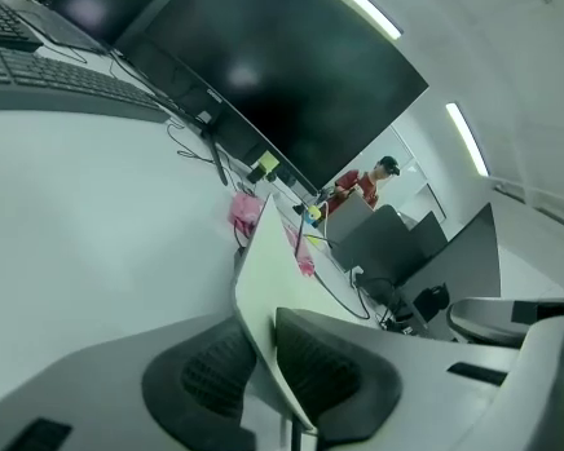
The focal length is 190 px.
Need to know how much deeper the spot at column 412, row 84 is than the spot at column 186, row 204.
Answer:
103 millimetres
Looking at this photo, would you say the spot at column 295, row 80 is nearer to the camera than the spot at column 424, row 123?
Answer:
yes
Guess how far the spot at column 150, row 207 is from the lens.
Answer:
167 millimetres
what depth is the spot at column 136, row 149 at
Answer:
205 millimetres
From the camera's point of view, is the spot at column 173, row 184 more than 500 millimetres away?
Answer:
no
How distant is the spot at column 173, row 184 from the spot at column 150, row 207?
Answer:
70 millimetres
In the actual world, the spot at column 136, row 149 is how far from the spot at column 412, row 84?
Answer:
528 millimetres
